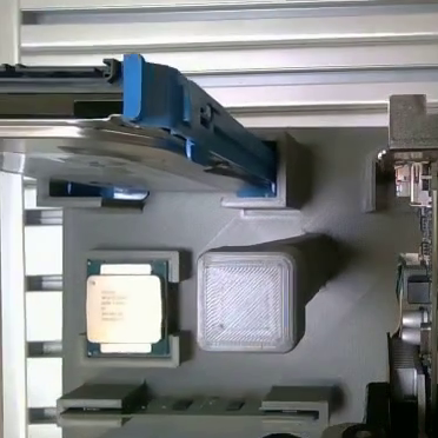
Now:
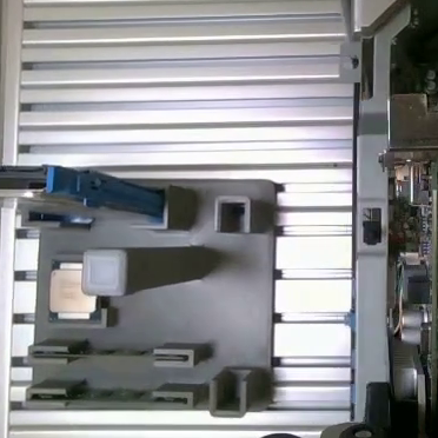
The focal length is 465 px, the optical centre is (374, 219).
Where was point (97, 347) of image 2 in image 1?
[160, 394]
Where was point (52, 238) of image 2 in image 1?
[85, 225]
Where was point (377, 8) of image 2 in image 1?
out of view
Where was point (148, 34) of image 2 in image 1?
out of view
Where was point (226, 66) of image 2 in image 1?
out of view
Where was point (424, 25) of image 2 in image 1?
out of view
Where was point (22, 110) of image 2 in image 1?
[25, 22]
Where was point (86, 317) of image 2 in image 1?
[146, 349]
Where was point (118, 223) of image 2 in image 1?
[187, 199]
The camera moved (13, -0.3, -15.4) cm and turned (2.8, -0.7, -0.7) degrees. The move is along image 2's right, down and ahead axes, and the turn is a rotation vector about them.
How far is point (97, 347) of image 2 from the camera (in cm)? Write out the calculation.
In image 1: (160, 394)
Lens distortion: small
With the camera's turn undone = (160, 394) rotated by (-2.8, 0.7, 0.7) degrees = (160, 417)
Disparity in y = 417 - 347 = 70 px
Pixels from centre = 417 - 219 = 198 px
Depth = (focal length * move down - pixels from centre * move ahead) / disparity = (465 * (-0.3) - 198 * (-15.4)) / 70 = (-139.5 - (-3049.2)) / 70 = 2909.7 / 70 = 41.6 cm
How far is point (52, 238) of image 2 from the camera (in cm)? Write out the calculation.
In image 1: (85, 225)
Lens distortion: too large to triangulate
Depth: about 42.3 cm
